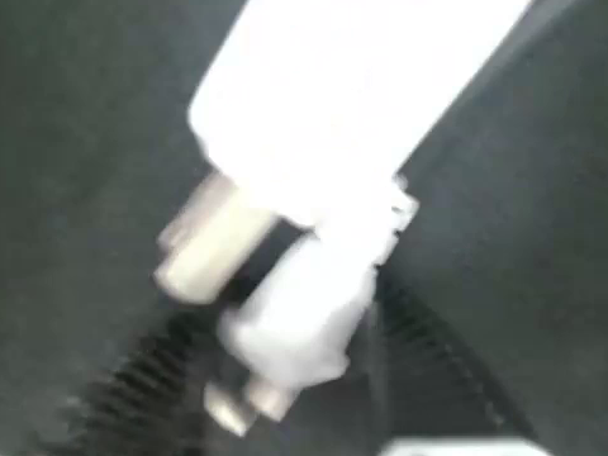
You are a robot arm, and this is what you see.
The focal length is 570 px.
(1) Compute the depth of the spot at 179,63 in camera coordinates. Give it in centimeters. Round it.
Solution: 9 cm or so.
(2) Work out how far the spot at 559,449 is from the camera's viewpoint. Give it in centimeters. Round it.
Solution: Close to 14 cm.
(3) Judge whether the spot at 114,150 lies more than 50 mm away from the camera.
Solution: Yes.
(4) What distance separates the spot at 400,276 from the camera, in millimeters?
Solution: Maybe 113 mm.
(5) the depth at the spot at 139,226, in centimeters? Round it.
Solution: Somewhere near 11 cm.
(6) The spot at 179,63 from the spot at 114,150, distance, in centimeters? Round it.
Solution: Approximately 2 cm.
